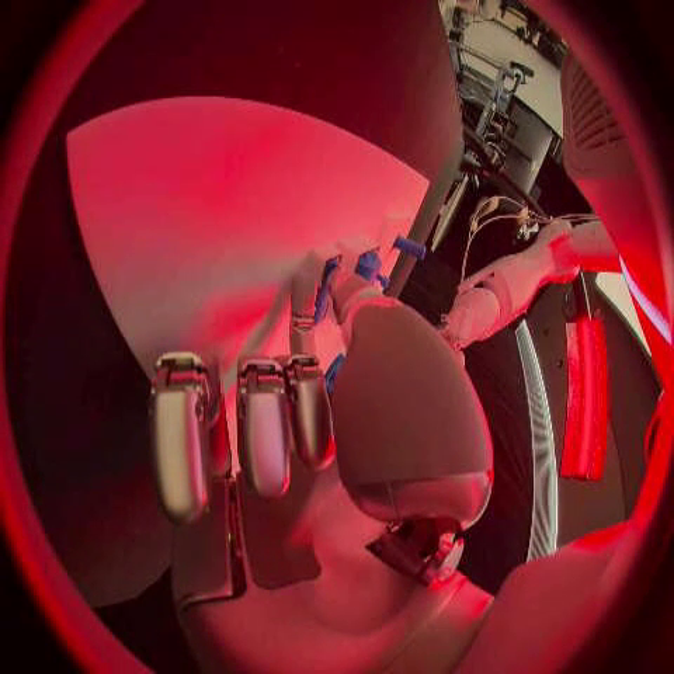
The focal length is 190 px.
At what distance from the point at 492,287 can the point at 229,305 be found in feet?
1.550

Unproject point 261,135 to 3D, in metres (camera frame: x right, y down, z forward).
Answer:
(-0.027, -0.064, 0.056)

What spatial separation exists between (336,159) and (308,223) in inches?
1.42

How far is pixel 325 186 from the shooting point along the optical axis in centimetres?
9.9

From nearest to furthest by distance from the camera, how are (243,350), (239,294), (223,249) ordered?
(223,249) → (239,294) → (243,350)

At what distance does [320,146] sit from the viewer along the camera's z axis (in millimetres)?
80

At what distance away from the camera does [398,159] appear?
14.3 cm

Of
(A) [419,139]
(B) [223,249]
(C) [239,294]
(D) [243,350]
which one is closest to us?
(B) [223,249]

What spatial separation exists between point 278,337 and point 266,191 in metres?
0.093

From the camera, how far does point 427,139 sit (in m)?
0.167

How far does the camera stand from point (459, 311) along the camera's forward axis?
34.8 centimetres

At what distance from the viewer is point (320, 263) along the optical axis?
0.408ft

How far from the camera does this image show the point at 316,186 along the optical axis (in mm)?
94

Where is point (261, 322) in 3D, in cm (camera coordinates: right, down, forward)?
(-4.6, -0.8, 12.1)

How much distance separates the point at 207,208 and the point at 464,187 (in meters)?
1.840

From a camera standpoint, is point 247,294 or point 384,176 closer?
point 247,294

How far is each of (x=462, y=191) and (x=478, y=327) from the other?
1500 mm

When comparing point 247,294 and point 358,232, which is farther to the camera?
point 358,232

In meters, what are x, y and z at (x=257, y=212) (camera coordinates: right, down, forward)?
(-0.034, -0.045, 0.076)

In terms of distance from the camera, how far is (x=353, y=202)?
0.424 feet

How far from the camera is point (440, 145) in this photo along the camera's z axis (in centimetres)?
21.0

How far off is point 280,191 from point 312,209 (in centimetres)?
2.8

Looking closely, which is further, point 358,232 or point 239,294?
point 358,232
